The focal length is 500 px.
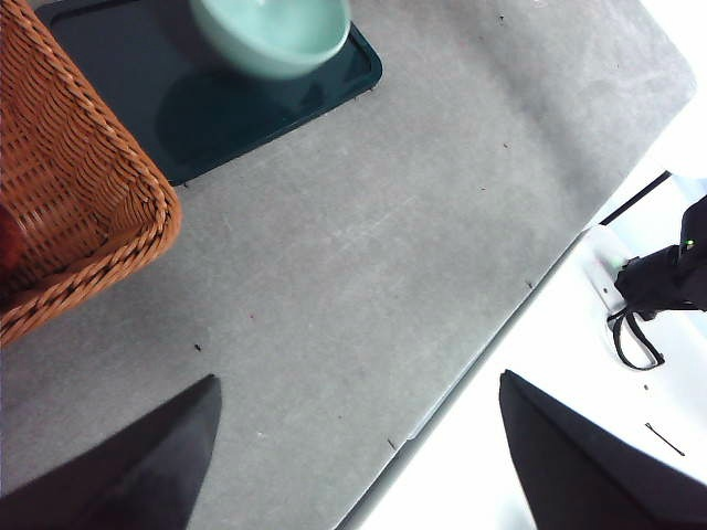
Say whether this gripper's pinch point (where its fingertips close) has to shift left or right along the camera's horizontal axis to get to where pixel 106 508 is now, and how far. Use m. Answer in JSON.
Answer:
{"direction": "left", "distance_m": 0.040}

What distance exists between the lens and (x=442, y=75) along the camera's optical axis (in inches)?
21.58

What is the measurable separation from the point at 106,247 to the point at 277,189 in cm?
14.0

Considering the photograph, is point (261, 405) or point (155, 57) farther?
point (155, 57)

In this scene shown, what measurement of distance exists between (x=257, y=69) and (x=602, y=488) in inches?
14.91

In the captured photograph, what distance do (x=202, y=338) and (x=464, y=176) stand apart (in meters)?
0.304

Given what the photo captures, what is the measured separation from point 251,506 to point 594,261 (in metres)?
0.424

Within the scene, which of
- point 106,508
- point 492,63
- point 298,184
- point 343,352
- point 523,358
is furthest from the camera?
point 492,63

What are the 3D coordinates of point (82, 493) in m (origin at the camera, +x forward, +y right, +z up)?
(0.074, -0.041, -0.034)

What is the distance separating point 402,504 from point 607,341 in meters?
0.280

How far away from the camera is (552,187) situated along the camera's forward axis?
563 millimetres

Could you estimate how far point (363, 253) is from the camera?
0.425 meters

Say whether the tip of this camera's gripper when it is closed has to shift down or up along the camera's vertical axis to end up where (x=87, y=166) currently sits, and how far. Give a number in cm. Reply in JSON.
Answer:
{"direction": "up", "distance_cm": 9.2}

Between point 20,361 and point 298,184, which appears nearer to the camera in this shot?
point 20,361

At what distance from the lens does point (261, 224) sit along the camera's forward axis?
393mm

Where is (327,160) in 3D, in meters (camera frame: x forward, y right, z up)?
(0.441, -0.030, 0.093)

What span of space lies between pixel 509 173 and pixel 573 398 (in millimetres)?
236

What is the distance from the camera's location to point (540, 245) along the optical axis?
1.711 ft

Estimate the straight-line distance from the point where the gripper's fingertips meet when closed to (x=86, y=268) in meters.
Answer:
0.210

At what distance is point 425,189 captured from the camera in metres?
0.480

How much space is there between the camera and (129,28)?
0.399 m

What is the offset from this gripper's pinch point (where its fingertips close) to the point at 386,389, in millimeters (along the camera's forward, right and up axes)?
(268, 18, -67)

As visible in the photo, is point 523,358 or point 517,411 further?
point 523,358

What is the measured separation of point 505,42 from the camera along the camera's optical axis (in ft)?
2.030

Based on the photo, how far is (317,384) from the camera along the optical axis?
0.369 metres

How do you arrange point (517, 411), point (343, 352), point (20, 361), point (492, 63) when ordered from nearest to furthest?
1. point (517, 411)
2. point (20, 361)
3. point (343, 352)
4. point (492, 63)

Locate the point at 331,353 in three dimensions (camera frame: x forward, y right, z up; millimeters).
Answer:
(382, -23, -67)
